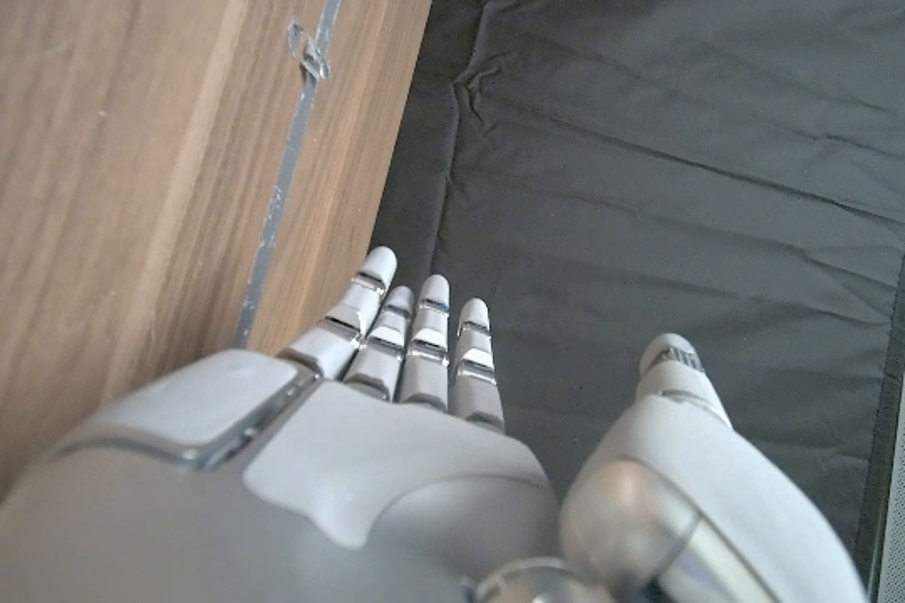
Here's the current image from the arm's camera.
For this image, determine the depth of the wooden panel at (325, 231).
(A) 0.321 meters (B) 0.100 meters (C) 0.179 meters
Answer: (A)
